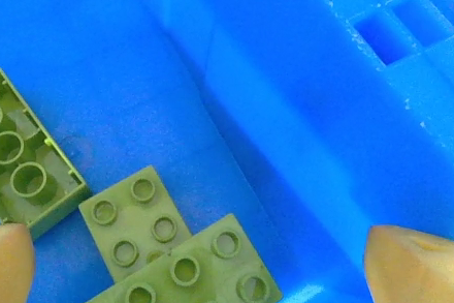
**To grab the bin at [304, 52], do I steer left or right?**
Right

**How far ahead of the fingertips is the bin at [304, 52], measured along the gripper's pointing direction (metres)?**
0.024 m

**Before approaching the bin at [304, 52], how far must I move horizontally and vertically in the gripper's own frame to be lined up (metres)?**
Right by 0.026 m, then up by 0.039 m

